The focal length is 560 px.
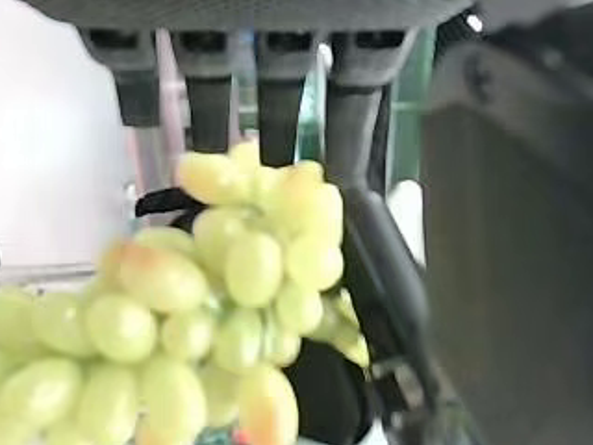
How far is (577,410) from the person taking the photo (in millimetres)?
71

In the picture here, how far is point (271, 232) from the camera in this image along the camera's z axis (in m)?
0.17

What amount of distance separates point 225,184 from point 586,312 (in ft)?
0.38

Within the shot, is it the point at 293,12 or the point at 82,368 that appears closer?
the point at 293,12

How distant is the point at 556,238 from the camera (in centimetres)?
6.4

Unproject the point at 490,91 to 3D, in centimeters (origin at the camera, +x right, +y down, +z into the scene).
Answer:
(2.1, -1.5, 6.5)

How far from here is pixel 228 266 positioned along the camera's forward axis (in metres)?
0.15

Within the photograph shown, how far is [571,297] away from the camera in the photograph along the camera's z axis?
0.07m

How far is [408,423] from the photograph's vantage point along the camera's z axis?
0.19 meters

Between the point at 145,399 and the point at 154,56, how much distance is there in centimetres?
8.8

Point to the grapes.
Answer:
(119,375)

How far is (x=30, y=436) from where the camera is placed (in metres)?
0.14

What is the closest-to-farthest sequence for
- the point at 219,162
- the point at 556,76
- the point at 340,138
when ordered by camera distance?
the point at 556,76, the point at 340,138, the point at 219,162

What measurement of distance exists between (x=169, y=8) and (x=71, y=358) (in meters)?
0.11

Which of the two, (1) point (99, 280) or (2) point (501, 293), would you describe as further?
(1) point (99, 280)

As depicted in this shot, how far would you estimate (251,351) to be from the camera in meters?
0.16

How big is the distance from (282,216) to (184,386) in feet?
0.19

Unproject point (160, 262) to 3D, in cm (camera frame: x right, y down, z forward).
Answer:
(-3.7, 1.1, 15.0)
